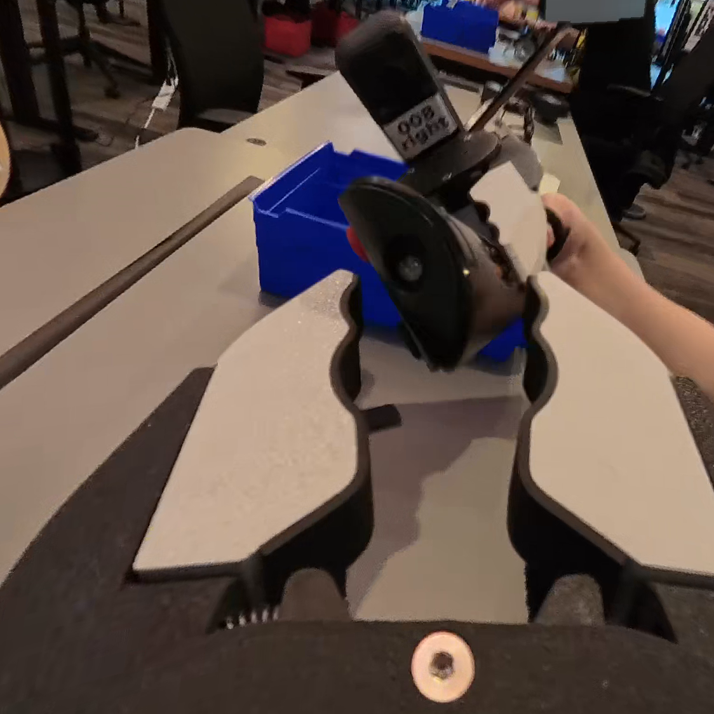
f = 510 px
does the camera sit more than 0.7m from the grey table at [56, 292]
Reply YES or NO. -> NO
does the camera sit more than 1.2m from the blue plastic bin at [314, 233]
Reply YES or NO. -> NO
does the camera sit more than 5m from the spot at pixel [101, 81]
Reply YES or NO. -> NO
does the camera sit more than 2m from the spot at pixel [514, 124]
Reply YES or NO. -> NO
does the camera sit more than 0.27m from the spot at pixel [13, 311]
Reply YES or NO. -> YES
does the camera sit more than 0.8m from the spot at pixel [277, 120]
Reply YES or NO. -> YES
